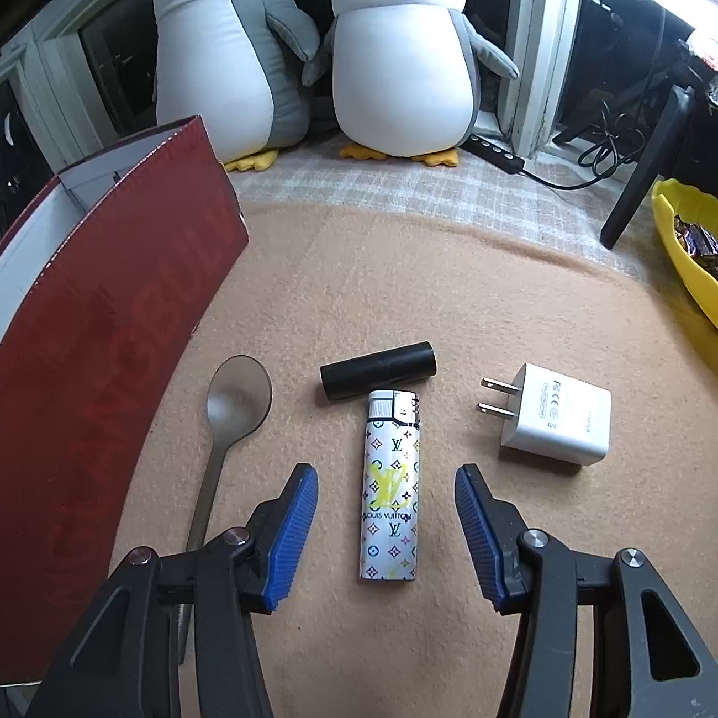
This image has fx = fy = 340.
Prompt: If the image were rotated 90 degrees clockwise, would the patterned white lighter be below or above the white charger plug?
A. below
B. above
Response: B.

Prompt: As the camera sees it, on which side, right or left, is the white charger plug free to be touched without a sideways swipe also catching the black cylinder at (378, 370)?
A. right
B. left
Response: A.

